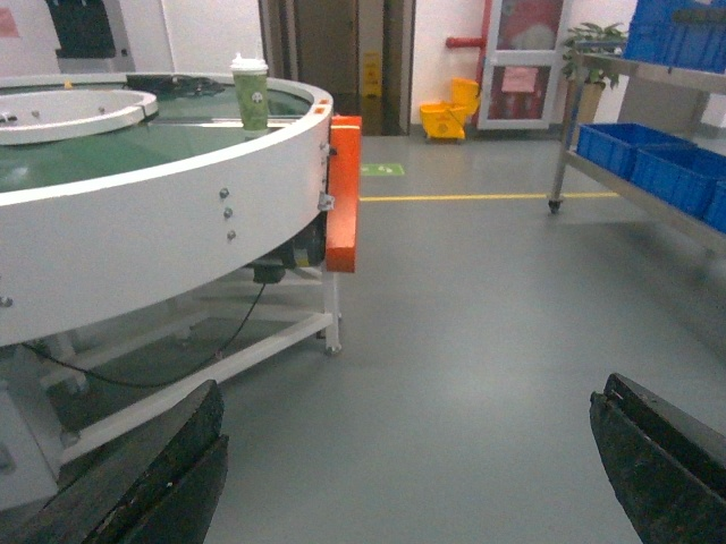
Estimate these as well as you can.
How much distance separates the camera from point (x=294, y=130)? 1073 mm
Need depth of point (x=72, y=465) from the camera. 1249 mm
Please tell me the depth of point (x=49, y=427) as seen from the camera. 1021 mm
How much farther from the camera is point (x=153, y=176) than point (x=627, y=507)? 677 mm
Is it the case that point (x=26, y=328) lies farther from the camera than point (x=693, y=44)? No
If you measured straight from point (x=49, y=427) to point (x=72, y=465) with a ruler, what would you get? 304 mm
Point (x=627, y=507) to point (x=693, y=44), how far? 2406 mm
